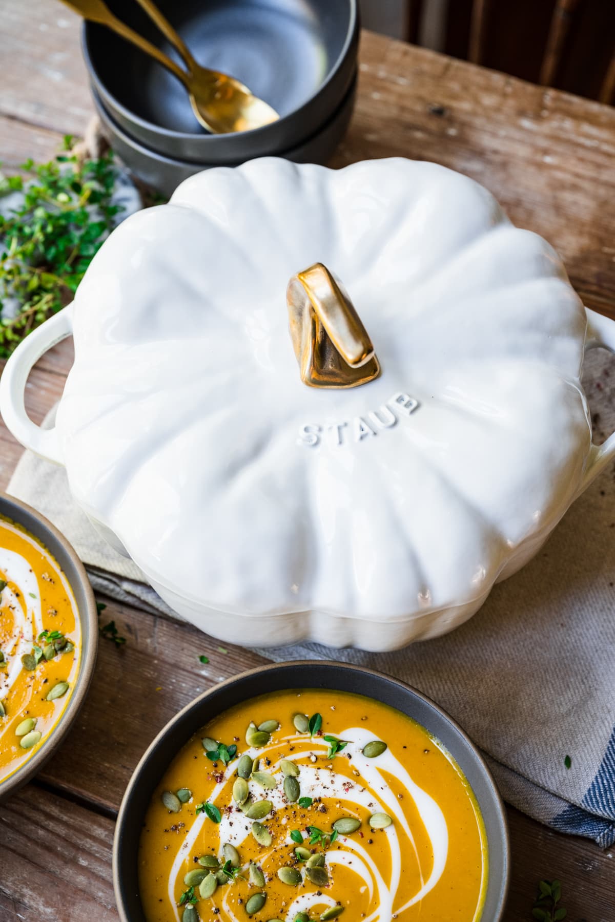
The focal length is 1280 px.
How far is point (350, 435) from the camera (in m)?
0.60
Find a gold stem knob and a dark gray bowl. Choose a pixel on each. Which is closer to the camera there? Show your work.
Gold stem knob: at (327, 332), depth ≈ 56.7 cm
Dark gray bowl: at (181, 170), depth ≈ 74.5 cm
Compare the depths: 56.7 < 74.5
Closer: gold stem knob
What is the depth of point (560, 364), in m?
0.63
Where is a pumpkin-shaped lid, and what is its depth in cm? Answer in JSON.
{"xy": [297, 439], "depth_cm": 59.9}
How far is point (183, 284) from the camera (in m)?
0.63
